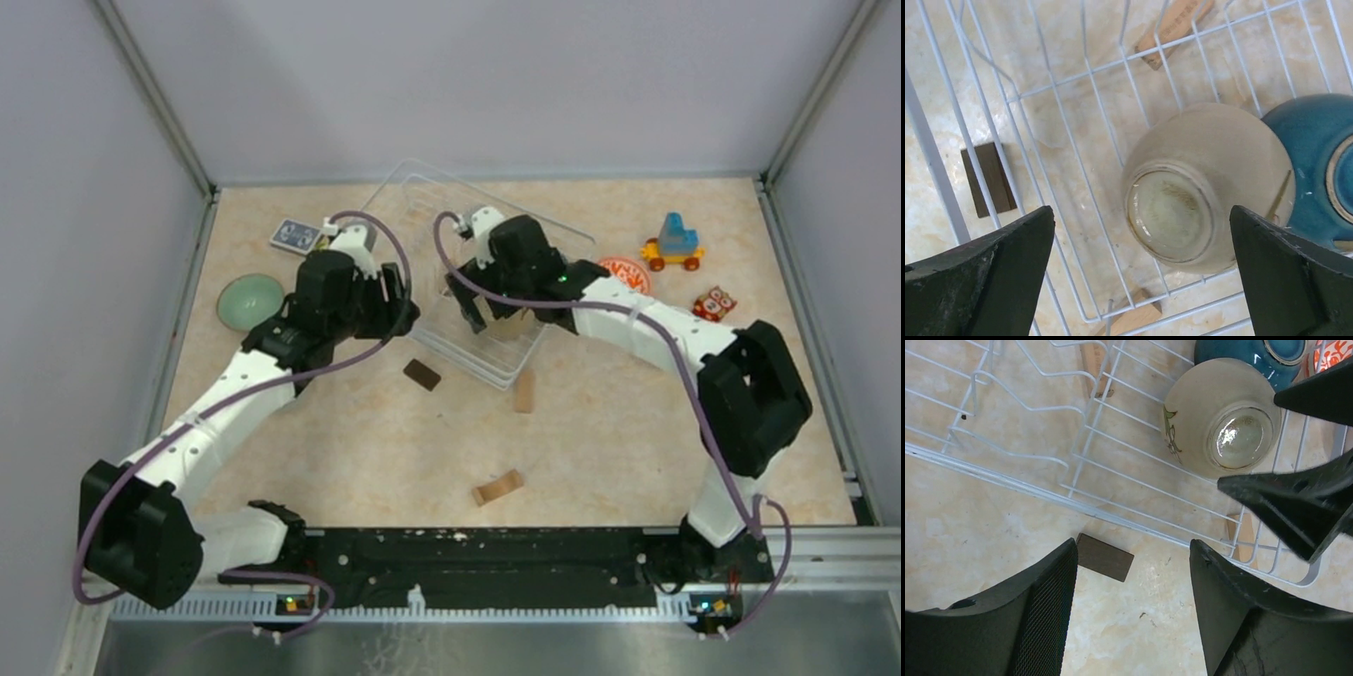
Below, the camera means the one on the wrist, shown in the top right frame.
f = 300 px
How far do the arm's fingertips sit from the rack located at (x=1159, y=47)? No need to be exact. Tell me briefly.
Answer: Roughly 16 cm.
How far do the arm's fingertips sit from the beige bowl located at (x=1203, y=185)? No need to be exact. Tell me briefly.
Answer: Roughly 3 cm.
How far do the arm's fingertips sit from the dark teal bowl located at (x=1350, y=168)? No need to be exact. Tell me briefly.
Answer: Roughly 13 cm.
